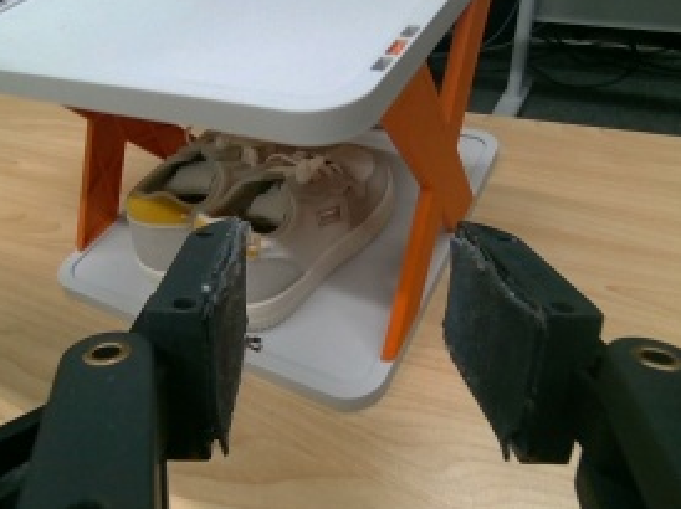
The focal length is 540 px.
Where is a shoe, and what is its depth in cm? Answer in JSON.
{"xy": [314, 199], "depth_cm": 30.5}
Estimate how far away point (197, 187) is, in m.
0.342
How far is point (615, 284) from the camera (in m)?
0.313
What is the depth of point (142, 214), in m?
0.309
